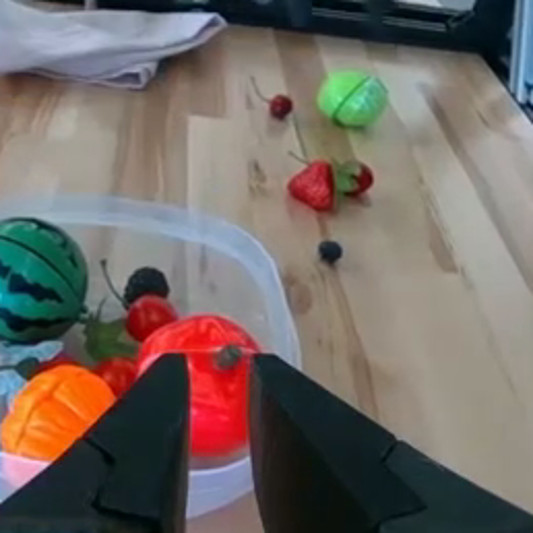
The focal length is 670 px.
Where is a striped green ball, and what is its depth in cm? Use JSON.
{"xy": [21, 277], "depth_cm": 31.3}
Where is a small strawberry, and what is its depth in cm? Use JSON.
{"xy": [310, 184], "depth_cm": 46.6}
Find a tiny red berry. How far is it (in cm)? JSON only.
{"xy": [281, 106], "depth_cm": 56.6}
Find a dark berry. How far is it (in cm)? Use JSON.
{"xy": [331, 251], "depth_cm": 42.5}
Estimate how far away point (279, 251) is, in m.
0.432
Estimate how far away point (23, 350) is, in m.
0.327
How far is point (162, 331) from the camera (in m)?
0.278
